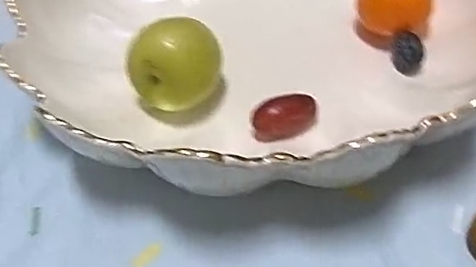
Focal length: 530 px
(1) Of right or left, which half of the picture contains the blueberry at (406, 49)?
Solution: Right.
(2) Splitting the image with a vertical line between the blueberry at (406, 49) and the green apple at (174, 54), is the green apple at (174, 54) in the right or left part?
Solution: Left.
